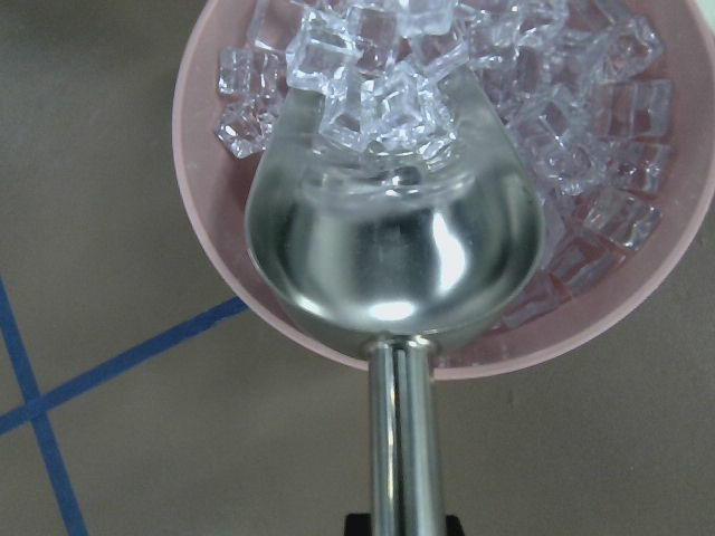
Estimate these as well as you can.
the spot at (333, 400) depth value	27.0 centimeters.
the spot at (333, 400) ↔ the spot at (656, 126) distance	19.2 centimeters.
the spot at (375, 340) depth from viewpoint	13.6 centimeters.
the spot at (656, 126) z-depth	20.1 centimeters.
